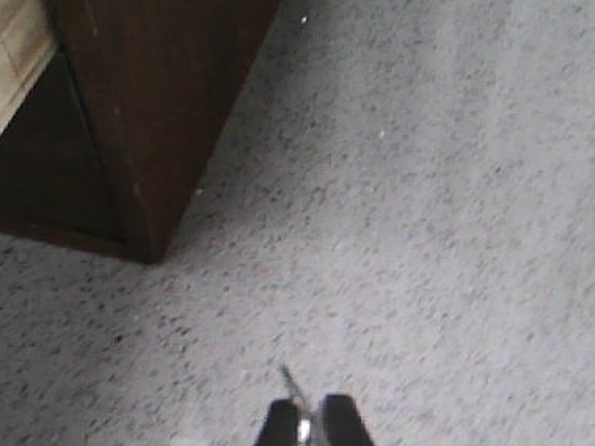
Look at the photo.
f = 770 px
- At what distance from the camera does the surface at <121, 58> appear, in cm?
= 25.5
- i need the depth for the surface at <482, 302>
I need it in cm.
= 32.2
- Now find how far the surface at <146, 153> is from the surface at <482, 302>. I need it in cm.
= 15.1
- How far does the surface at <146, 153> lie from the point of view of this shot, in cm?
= 29.3
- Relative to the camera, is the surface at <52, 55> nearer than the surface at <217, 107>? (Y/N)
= Y
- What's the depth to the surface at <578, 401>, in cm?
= 29.5
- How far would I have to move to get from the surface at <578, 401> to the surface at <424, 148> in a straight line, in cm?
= 14.2
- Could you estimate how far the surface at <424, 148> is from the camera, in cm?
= 37.8
